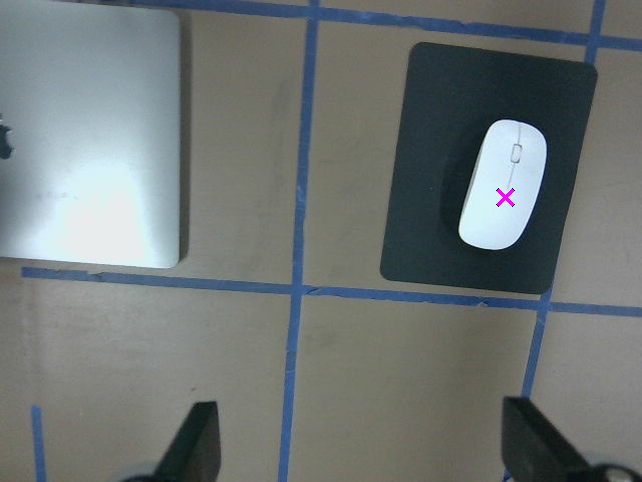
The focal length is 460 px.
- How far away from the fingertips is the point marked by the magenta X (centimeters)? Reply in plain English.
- Roughly 29.2 centimeters.
